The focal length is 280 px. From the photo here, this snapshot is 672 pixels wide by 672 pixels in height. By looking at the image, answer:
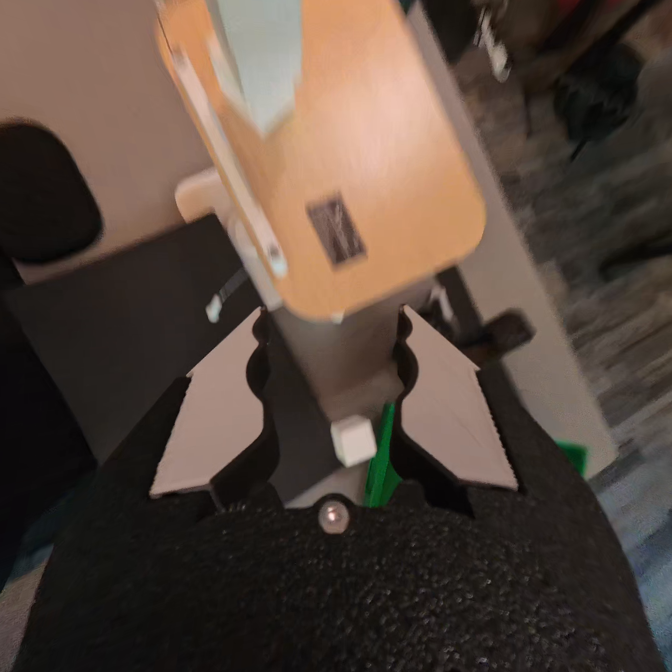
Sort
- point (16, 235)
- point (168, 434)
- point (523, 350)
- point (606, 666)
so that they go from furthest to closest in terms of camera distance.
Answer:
point (523, 350)
point (16, 235)
point (168, 434)
point (606, 666)

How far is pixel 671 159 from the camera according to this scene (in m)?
1.610

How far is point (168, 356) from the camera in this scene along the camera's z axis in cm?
39.9

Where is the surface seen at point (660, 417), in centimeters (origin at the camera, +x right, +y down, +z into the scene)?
(177.3, 44.6, 153.8)

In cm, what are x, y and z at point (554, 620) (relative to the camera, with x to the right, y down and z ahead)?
(3.1, 4.1, 4.0)

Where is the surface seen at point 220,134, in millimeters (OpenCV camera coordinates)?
(-102, -178, 248)

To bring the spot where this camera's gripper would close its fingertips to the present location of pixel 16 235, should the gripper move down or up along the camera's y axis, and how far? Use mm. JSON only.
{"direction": "up", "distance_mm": 118}

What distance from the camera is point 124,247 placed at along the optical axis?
39.2 centimetres

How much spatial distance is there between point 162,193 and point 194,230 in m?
0.083

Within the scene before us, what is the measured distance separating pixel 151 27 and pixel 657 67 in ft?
8.726

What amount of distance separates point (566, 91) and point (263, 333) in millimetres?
2076

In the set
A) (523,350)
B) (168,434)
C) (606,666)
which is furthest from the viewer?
(523,350)

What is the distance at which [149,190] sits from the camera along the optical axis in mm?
418

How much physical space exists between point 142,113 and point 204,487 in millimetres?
573

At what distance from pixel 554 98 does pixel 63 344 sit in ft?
7.327

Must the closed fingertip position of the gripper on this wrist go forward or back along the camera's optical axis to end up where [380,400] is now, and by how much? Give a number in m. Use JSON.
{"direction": "forward", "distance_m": 0.316}

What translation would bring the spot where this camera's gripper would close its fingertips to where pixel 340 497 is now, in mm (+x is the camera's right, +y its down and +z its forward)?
(6, 228, 221)

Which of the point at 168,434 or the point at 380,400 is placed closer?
the point at 168,434

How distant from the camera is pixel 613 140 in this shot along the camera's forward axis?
1.547 m

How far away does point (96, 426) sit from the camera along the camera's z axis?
37.2cm

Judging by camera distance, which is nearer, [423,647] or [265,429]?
[423,647]

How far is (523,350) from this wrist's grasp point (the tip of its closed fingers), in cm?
50.6

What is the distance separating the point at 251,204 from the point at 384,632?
27.7cm

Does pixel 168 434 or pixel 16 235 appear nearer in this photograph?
pixel 168 434

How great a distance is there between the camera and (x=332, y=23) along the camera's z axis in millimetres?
281

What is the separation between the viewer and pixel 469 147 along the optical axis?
20.27 inches

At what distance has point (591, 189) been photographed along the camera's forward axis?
1.511m
